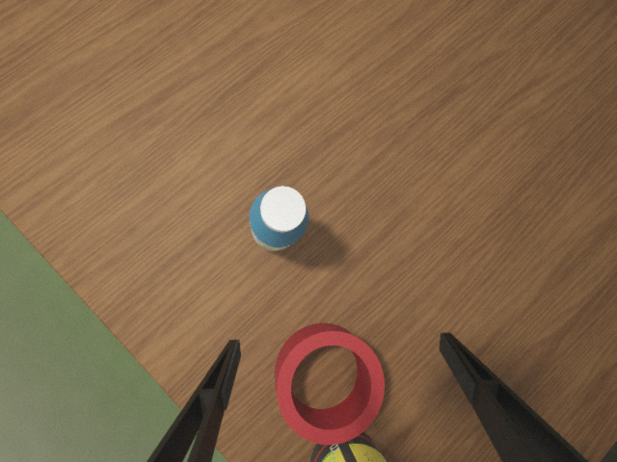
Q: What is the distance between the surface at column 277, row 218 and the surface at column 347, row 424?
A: Approximately 218 millimetres.
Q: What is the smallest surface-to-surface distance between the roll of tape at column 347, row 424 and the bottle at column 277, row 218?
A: Approximately 86 millimetres.
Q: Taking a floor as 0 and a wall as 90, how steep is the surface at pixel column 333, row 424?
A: Approximately 89 deg.
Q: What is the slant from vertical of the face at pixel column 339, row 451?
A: Approximately 0 deg.
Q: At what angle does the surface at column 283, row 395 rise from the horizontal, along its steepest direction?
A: Approximately 0 deg.
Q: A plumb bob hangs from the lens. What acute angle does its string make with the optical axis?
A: Approximately 10 deg.
